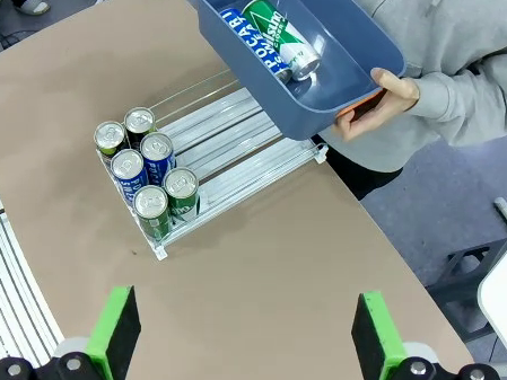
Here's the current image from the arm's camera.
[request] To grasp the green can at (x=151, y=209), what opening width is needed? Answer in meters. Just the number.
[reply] 0.047
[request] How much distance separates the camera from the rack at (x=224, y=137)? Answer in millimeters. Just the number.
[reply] 799
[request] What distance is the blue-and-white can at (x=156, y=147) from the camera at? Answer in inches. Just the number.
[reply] 24.7
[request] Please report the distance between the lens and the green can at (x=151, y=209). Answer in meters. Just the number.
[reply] 0.586
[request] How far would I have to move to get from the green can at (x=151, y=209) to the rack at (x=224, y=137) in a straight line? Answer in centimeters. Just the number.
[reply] 26.8
